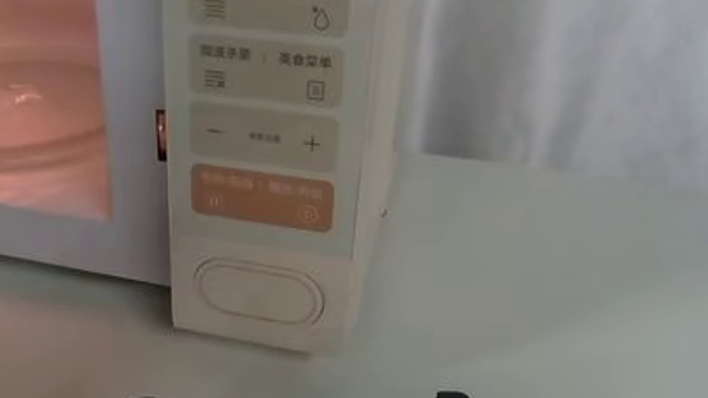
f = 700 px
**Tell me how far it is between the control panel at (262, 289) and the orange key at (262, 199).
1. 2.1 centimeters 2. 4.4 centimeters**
2

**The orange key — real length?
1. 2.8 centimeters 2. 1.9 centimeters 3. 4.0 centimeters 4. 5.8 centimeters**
4

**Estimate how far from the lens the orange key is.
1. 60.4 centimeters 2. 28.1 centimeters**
2

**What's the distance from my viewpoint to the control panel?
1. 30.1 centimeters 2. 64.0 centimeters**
1

